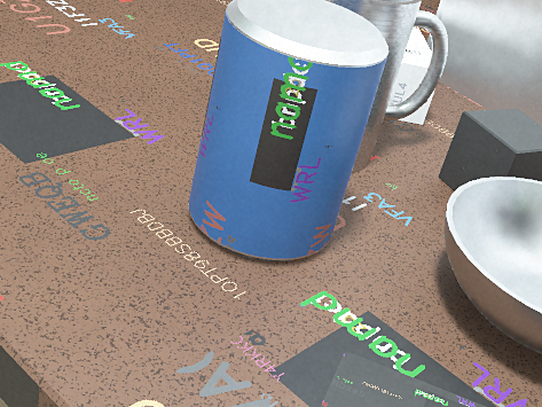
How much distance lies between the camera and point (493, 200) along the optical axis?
16.30 inches

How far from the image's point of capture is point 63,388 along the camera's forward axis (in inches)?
11.47

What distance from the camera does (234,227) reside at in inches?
14.44

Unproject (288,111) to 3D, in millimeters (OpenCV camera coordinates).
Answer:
(7, -39, 331)

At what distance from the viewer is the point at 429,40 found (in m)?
0.631

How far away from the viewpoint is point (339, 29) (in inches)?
13.59

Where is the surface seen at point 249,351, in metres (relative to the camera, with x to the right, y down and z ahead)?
(-0.009, 0.060, 0.325)

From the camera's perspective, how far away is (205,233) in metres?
0.379

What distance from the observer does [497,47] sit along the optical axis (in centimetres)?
58.4

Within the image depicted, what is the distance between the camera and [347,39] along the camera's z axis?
337 mm

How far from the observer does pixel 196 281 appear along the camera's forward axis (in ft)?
1.166
